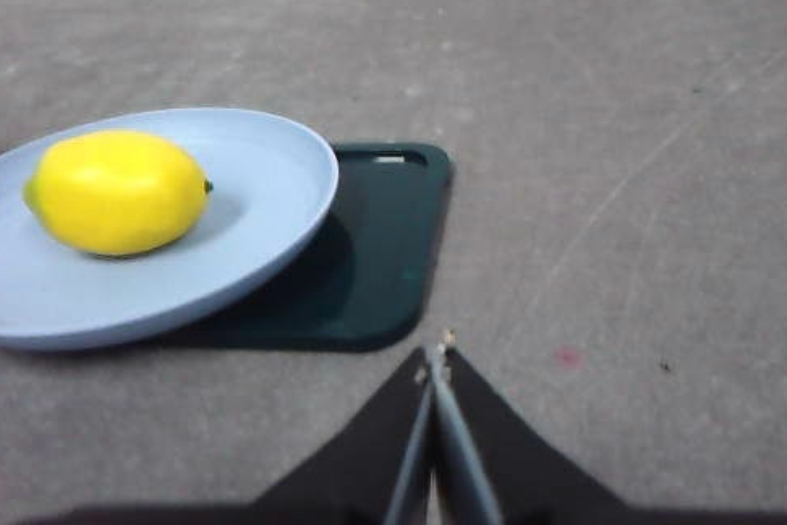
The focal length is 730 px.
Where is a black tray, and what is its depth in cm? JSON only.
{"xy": [381, 245], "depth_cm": 35.2}
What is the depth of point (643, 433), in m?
0.257
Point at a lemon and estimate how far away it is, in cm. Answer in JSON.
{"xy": [119, 188], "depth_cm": 32.1}
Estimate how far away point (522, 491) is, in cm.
8.2
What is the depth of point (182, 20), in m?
0.653
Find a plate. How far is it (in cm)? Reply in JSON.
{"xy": [268, 203], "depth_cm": 37.5}
